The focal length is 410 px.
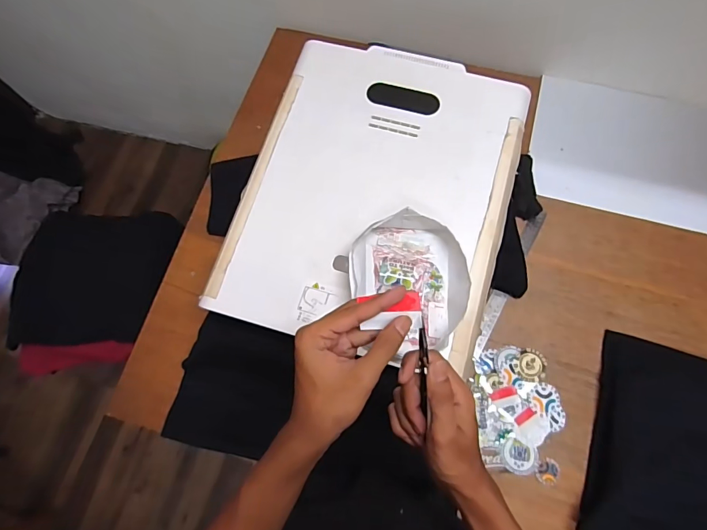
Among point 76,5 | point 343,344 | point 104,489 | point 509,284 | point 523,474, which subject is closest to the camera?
point 343,344

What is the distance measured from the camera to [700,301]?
0.71 meters

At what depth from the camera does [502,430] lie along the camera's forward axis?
0.68 meters

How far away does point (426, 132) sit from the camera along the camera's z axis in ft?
2.17

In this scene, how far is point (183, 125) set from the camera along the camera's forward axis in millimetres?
1830

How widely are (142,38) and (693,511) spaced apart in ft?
7.06

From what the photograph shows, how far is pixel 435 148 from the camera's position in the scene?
655 millimetres

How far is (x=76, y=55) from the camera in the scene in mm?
1710

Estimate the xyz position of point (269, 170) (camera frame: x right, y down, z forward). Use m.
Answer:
(-0.133, -0.151, 0.656)

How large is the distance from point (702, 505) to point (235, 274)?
841mm

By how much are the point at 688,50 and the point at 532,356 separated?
2.325ft

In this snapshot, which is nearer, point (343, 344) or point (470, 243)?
point (343, 344)

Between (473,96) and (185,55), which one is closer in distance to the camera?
(473,96)

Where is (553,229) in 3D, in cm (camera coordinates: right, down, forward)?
(38.7, -6.9, 78.1)

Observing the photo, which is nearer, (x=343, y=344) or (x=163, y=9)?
(x=343, y=344)

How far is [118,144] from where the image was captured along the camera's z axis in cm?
185.5

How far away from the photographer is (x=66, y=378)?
149.7 centimetres

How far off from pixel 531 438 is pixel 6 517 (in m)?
1.64

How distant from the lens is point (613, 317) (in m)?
0.74

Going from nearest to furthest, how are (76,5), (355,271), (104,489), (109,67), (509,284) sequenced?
(355,271)
(509,284)
(104,489)
(76,5)
(109,67)

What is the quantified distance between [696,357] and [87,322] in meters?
1.53

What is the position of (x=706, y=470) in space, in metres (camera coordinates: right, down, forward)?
(0.593, 0.344, 0.672)

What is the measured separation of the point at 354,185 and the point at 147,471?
1.37 meters
